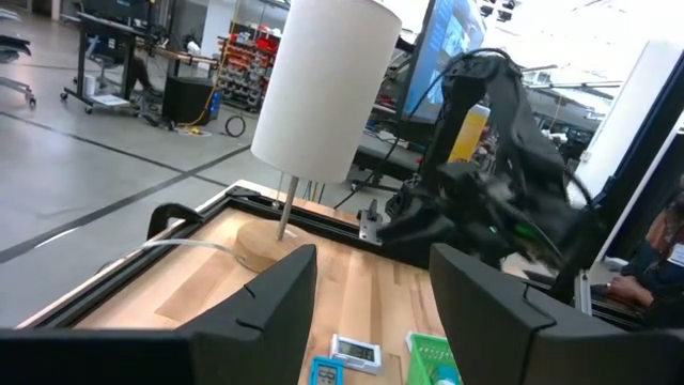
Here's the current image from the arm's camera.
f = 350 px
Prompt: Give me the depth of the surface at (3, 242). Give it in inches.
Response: I'd say 59.7 inches.

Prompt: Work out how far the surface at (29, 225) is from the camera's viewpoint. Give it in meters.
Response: The surface at (29, 225) sits about 1.668 meters away.

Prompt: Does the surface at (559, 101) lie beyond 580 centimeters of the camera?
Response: no

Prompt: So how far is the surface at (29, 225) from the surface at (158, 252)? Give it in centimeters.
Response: Approximately 174.6 centimeters.

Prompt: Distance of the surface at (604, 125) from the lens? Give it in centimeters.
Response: It's about 351.7 centimeters away.

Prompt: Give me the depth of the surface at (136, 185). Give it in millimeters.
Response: I'd estimate 2351 millimeters.

